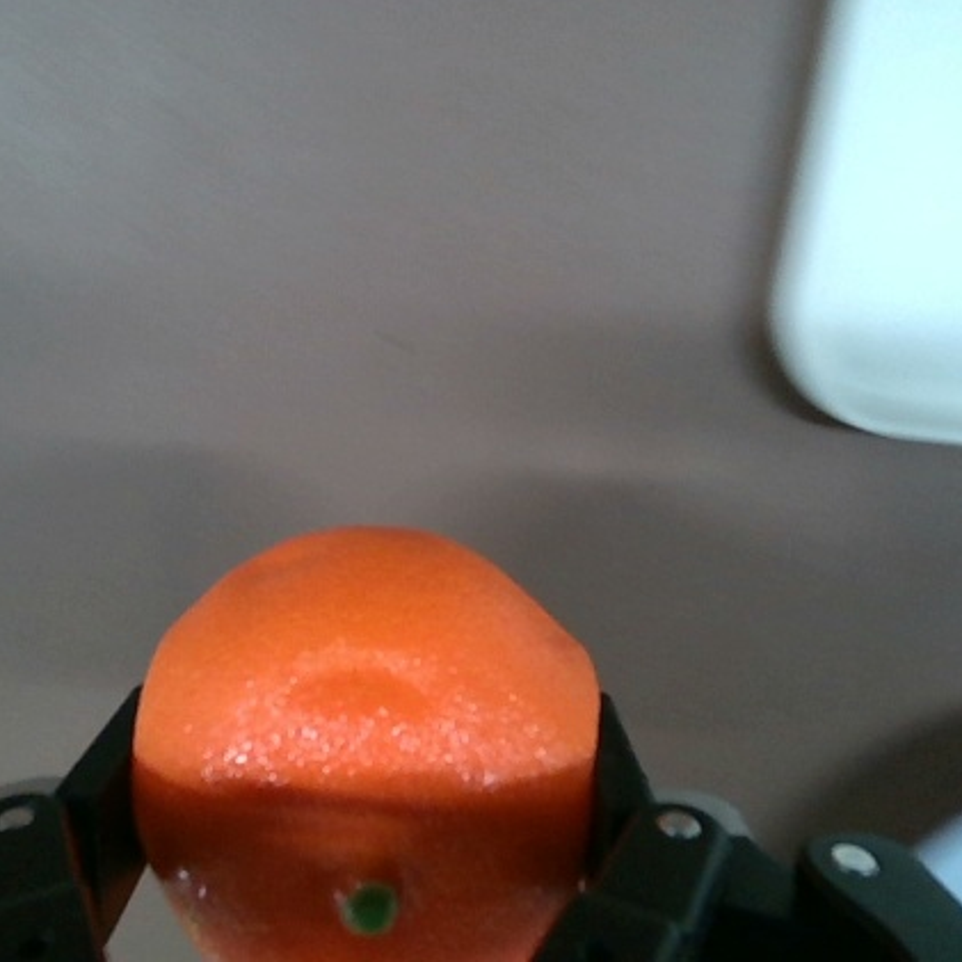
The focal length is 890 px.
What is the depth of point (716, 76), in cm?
23.5
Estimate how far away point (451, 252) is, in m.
0.246
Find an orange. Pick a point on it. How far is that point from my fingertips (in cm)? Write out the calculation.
Where the fingertips would meet: pixel (372, 758), depth ≈ 16.4 cm
Orange: pixel (366, 720), depth ≈ 11.2 cm
Ahead = object depth - fingertip depth = 11.2 - 16.4 = -5.2 cm
Right of the fingertips ≈ 0.3 cm
Down from the fingertips ≈ -2.5 cm
Distance = √(ahead² + right² + down²) = √((-5.2)² + 0.3² + (-2.5)²) = 5.8 cm
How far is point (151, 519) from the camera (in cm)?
26.5
